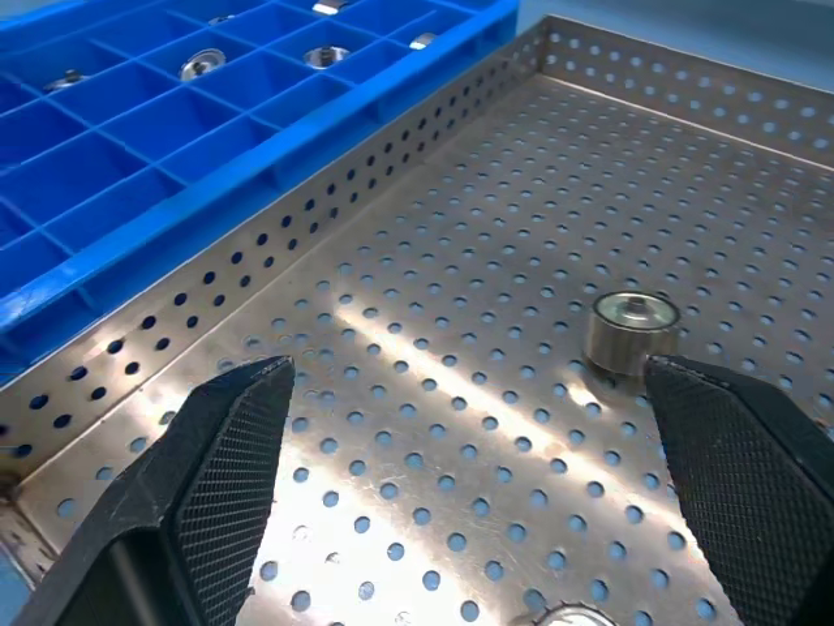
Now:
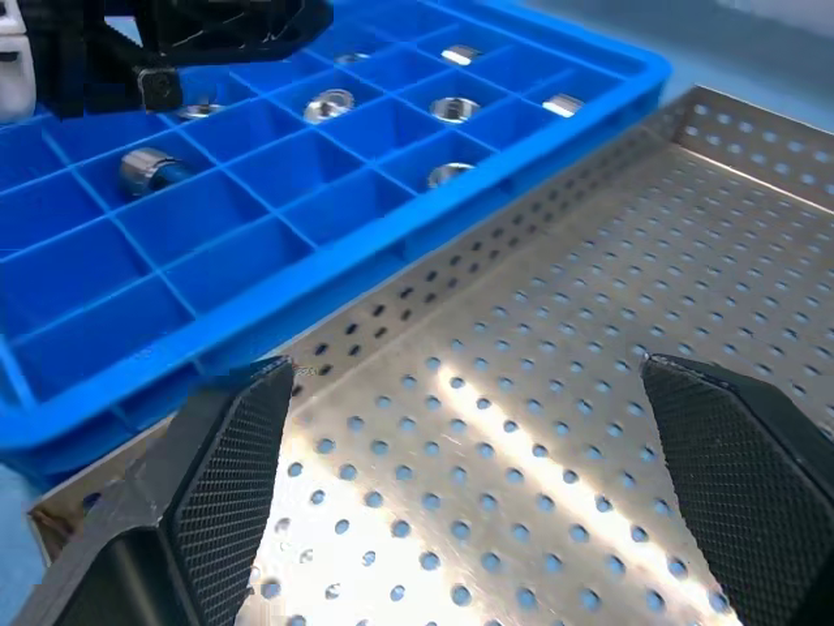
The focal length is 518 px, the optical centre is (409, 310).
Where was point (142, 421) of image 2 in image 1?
[35, 353]
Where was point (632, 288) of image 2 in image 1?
[503, 200]
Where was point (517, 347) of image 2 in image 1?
[401, 262]
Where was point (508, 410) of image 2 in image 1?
[395, 315]
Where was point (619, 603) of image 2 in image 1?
[498, 454]
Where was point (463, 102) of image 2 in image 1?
[335, 50]
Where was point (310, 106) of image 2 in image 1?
[185, 68]
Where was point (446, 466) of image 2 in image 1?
[340, 369]
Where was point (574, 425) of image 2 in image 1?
[454, 320]
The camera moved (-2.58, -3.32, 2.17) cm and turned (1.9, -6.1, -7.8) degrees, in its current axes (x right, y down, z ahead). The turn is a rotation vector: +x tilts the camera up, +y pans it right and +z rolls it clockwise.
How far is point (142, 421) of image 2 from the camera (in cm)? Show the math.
In image 1: (35, 353)
Lens distortion: small
Corrected for the turn = (35, 353) rotated by (-1.9, 6.1, 7.8) degrees = (109, 323)
Disparity in y = 323 − 421 = -98 px
Pixels from centre = 323 − 310 = 13 px
Depth = (focal length × move down − pixels from centre × move ahead) ÷ disparity = (518 × (-3.32) − 13 × 2.17) ÷ (-98) = (-1719.76 − 28.21) ÷ (-98) = -1747.97 ÷ (-98) = 17.8 cm
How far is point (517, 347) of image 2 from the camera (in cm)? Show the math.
In image 1: (401, 262)
Lens distortion: small
Corrected for the turn = (401, 262) rotated by (-1.9, 6.1, 7.8) degrees = (462, 282)
Disparity in y = 282 − 347 = -65 px
Pixels from centre = 282 − 310 = -28 px
Depth = (focal length × move down − pixels from centre × move ahead) ÷ disparity = (518 × (-3.32) − (-28) × 2.17) ÷ (-65) = (-1719.76 − (-60.76)) ÷ (-65) = -1659 ÷ (-65) = 25.5 cm
